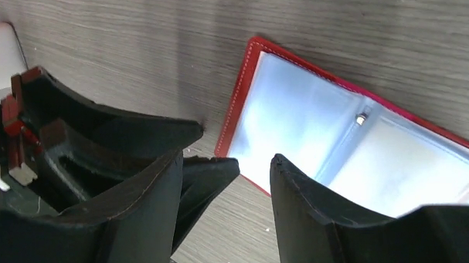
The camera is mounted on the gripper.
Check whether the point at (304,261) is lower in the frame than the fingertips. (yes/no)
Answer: yes
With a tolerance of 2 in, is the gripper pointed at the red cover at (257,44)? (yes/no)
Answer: yes
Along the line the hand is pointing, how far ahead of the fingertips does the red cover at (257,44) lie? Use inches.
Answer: 2.9 in
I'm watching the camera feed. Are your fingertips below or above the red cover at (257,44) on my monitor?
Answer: below
